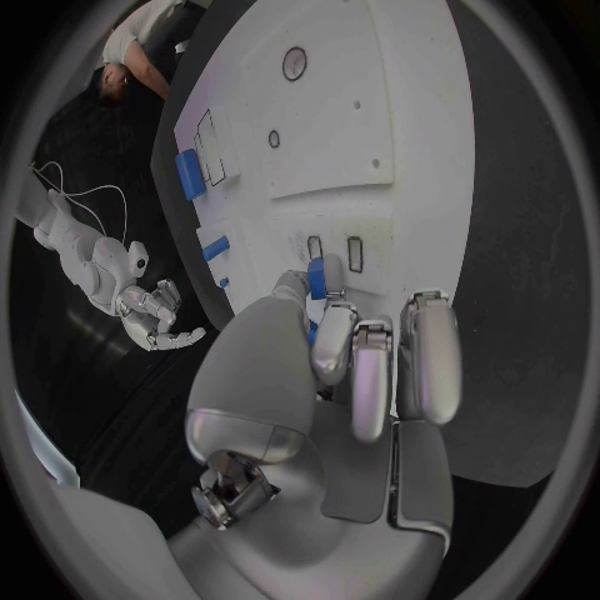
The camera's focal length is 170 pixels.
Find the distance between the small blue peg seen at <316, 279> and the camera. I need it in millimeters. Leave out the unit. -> 125
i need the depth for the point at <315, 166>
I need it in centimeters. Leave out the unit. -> 10.6
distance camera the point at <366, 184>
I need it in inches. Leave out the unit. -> 3.9
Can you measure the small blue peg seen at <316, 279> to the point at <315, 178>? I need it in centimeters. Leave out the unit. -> 6.0
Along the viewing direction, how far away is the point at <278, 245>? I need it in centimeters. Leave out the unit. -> 17.0
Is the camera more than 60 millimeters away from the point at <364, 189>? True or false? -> true
